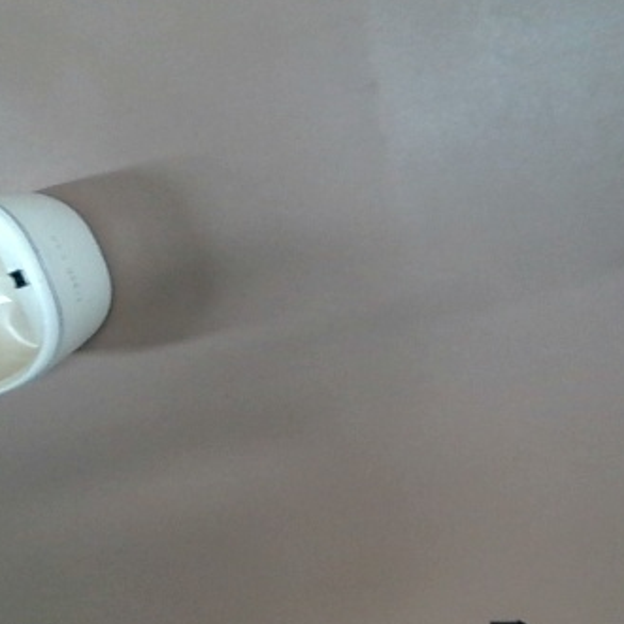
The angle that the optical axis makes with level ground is 78 degrees.
